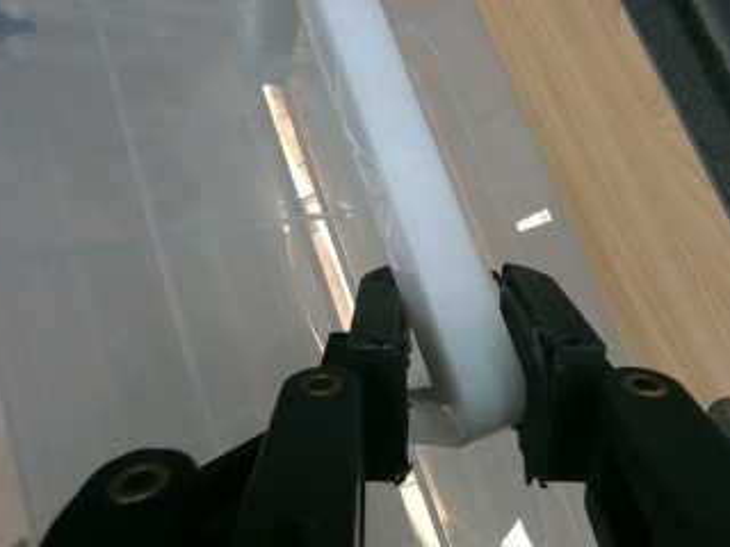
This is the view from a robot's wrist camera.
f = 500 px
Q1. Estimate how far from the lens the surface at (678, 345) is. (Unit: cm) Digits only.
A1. 35.4

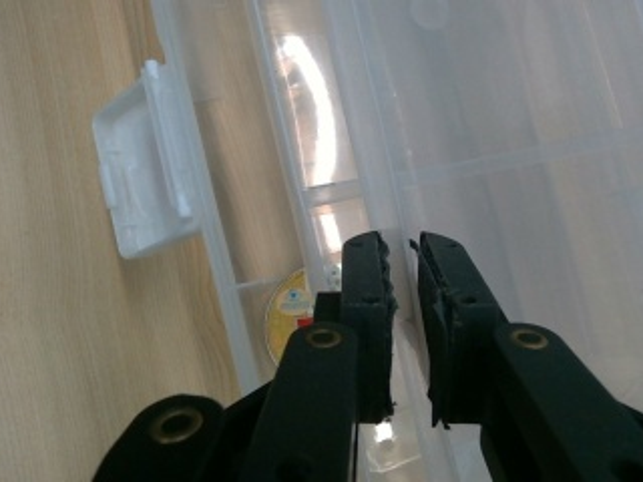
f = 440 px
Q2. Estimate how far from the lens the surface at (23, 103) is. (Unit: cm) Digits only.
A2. 25.6

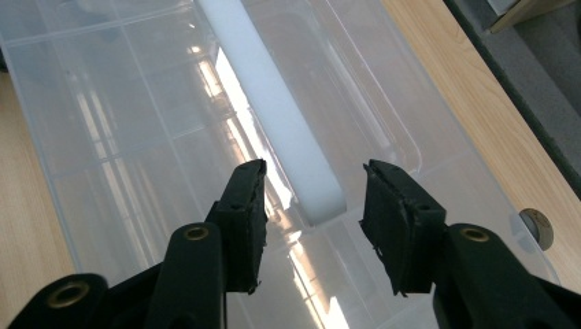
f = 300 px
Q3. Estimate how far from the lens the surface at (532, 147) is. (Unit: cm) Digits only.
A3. 38.2

